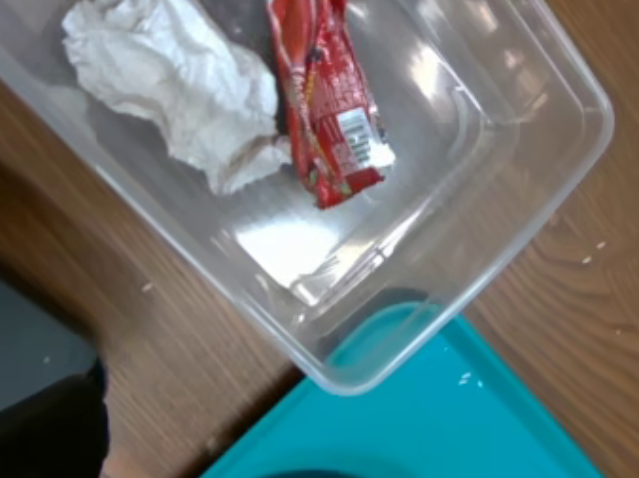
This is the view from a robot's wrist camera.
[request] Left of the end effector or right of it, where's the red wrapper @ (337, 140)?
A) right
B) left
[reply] B
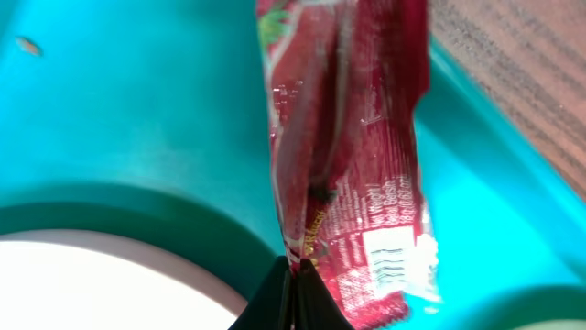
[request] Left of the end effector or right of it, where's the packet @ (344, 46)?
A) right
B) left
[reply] A
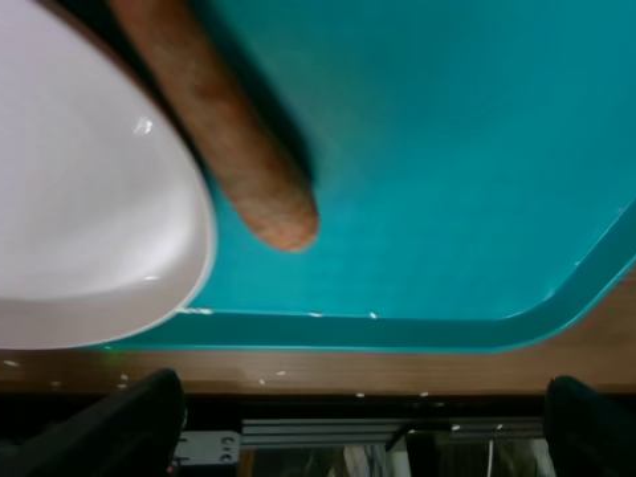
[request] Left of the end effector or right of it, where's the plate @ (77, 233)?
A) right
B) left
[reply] B
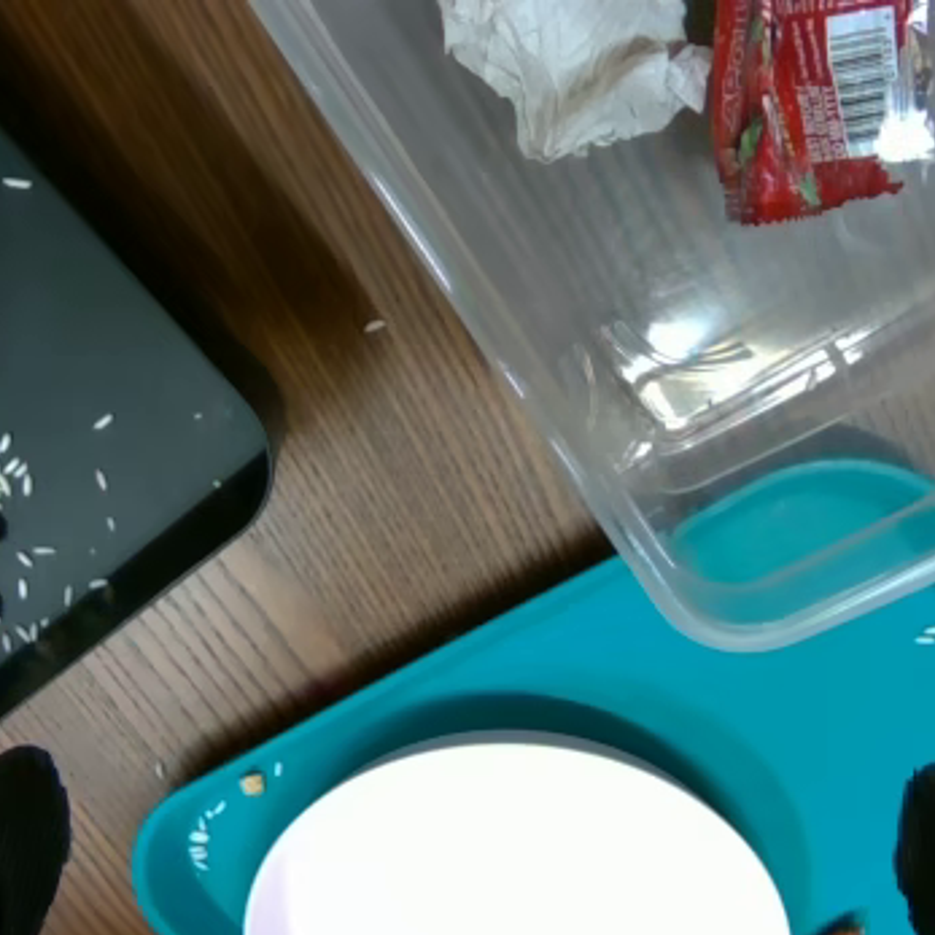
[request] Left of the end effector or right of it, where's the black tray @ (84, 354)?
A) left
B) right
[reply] A
